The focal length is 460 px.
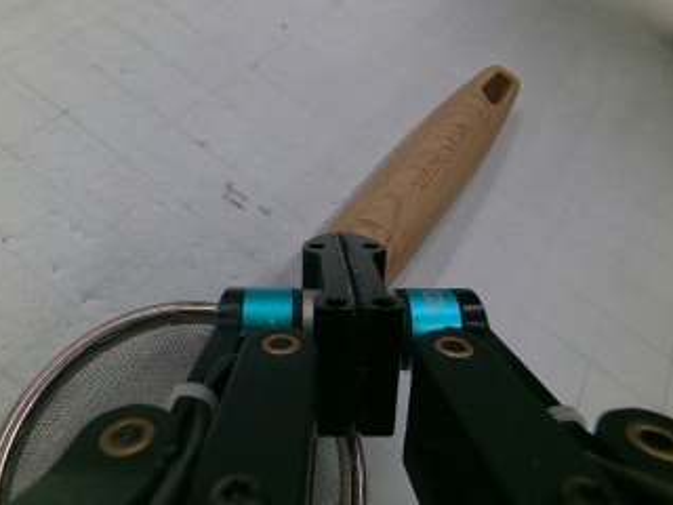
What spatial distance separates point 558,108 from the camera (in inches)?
7.87

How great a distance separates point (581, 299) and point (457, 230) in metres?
0.045

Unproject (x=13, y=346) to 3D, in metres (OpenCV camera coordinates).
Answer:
(-0.072, 0.021, 0.096)

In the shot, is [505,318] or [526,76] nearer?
[505,318]

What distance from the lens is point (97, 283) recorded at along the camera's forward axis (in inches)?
4.26

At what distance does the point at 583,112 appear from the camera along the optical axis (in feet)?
0.670

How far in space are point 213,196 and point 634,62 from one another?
0.742 feet

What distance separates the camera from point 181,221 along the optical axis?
0.403ft

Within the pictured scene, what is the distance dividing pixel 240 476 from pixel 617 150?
20.7cm

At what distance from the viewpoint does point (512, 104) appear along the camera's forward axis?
0.595ft

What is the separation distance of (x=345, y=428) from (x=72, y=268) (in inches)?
3.05

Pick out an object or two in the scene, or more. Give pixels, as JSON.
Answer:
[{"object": "strainer", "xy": [114, 400]}]

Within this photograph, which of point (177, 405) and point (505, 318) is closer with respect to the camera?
point (177, 405)

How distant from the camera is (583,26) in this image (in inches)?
9.50

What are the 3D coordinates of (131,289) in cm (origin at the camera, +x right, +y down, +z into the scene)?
(-5.1, 0.9, 11.0)

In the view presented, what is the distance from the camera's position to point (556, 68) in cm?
21.5

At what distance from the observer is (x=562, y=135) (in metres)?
0.192

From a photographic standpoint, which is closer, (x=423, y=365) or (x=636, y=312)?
(x=423, y=365)
